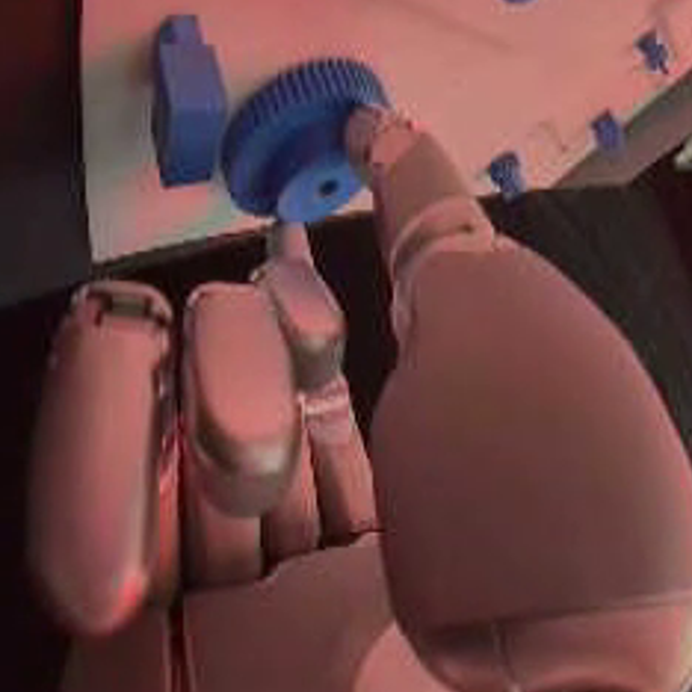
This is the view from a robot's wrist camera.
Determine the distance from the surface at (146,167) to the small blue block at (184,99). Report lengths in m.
0.047m.
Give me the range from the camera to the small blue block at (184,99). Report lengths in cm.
7.3cm.
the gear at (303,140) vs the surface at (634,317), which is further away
The surface at (634,317).
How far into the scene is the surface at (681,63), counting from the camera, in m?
0.193m.
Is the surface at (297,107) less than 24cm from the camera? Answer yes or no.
Yes.
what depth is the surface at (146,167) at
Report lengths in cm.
11.0cm.
